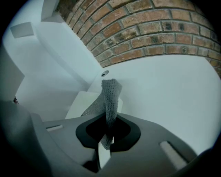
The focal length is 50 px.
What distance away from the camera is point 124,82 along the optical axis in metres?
0.226

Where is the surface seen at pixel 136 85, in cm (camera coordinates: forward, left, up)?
(18.7, -9.7, 0.7)

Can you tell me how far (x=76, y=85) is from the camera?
443mm

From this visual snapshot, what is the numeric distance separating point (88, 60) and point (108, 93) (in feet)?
1.321

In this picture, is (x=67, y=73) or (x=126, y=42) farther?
(x=67, y=73)

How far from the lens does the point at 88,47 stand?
1.040 ft

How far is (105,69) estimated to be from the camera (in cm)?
41.0

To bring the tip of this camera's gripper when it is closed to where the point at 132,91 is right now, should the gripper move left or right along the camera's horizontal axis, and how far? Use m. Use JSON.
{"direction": "right", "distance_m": 0.086}

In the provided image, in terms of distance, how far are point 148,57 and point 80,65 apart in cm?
43.9

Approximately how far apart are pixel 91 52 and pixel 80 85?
323mm

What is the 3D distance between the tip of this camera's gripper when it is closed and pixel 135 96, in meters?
0.111

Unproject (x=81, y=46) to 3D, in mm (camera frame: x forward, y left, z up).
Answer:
(302, 224, 305)

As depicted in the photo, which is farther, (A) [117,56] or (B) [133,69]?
(A) [117,56]

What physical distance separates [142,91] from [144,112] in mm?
70

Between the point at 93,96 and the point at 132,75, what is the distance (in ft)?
0.617

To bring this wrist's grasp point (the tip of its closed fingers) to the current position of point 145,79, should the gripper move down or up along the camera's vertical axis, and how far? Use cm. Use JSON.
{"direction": "up", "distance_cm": 8.4}

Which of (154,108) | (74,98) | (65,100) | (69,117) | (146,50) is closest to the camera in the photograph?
(154,108)

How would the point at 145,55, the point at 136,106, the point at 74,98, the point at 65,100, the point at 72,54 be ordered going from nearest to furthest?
the point at 136,106
the point at 145,55
the point at 72,54
the point at 65,100
the point at 74,98

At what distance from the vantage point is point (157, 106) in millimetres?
113

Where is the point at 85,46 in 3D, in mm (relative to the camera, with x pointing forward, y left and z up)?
(315, 193, 315)

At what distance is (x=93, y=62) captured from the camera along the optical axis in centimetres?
40.3

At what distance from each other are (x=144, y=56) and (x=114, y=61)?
0.201m

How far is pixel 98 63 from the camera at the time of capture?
1.414ft

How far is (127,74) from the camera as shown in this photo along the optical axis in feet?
0.803

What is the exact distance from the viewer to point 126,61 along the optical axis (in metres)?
0.317

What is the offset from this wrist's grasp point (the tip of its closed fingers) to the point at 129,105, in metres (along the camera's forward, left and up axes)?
(0.052, -0.067, -0.007)

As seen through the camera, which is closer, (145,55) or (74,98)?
(145,55)
